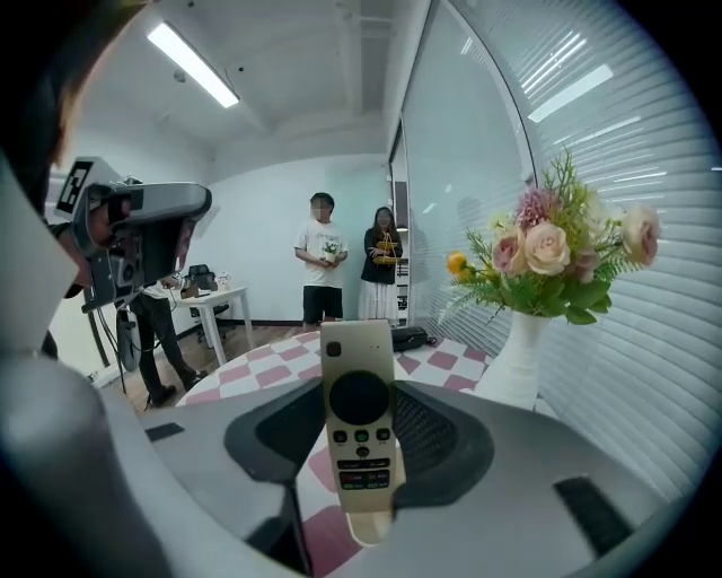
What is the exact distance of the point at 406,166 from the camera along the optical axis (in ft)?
3.909

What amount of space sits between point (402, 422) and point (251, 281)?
112.27 inches

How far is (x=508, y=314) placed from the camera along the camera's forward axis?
0.374m

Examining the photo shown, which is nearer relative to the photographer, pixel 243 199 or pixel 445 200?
pixel 445 200

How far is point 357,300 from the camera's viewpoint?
7.713 ft

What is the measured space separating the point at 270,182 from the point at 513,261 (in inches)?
114.77

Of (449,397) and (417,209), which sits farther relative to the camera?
(417,209)

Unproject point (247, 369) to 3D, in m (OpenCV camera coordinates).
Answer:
(-0.307, 0.201, 0.392)

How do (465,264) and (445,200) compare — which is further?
(445,200)

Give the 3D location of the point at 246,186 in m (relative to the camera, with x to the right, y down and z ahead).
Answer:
(-1.750, -1.668, 2.065)

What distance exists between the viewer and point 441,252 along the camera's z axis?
78.0cm

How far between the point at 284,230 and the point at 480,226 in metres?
2.347

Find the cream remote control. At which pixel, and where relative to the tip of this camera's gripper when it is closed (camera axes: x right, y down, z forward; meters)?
(361, 418), offset (0.007, 0.022, -0.015)

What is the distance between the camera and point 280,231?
7.183 ft

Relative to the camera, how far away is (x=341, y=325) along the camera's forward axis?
101 millimetres

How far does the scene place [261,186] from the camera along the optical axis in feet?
6.770

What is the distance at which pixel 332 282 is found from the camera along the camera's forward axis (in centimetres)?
162.8

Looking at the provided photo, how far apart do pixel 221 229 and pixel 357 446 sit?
129.23 inches
